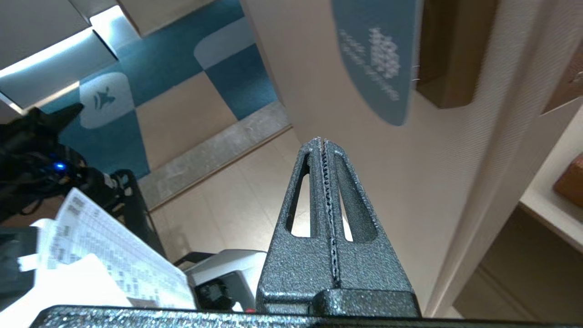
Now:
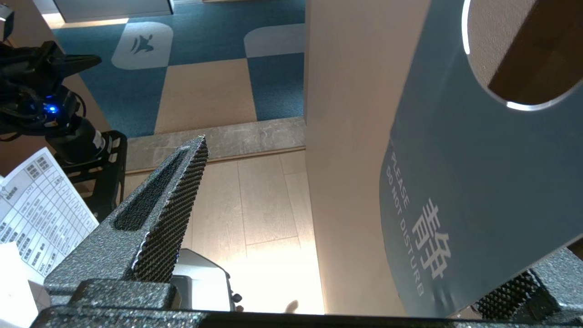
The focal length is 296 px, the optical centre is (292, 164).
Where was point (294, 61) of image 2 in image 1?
[249, 55]
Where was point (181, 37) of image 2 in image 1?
[135, 77]
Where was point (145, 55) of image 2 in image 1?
[110, 106]
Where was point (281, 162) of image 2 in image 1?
[276, 147]
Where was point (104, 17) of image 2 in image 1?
[56, 90]
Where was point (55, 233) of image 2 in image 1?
[113, 256]
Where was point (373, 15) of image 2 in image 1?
out of view
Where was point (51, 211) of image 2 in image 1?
[102, 239]
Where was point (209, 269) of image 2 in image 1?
[251, 256]
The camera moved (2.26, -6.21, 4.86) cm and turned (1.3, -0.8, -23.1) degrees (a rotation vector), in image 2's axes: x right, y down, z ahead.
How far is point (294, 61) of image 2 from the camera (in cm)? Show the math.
In image 1: (249, 55)
Lens distortion: small
Corrected for the turn = (249, 55) rotated by (-1.3, 0.8, 23.1) degrees = (298, 55)
Shift in y = 55 - 61 = -6 px, too small to triangulate
Estimated depth ≈ 200.0 cm
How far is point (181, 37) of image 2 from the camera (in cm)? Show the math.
In image 1: (135, 77)
Lens distortion: small
Corrected for the turn = (135, 77) rotated by (-1.3, 0.8, 23.1) degrees = (186, 32)
Shift in x = 186 - 181 = 5 px, too small to triangulate
Estimated depth ≈ 223.8 cm
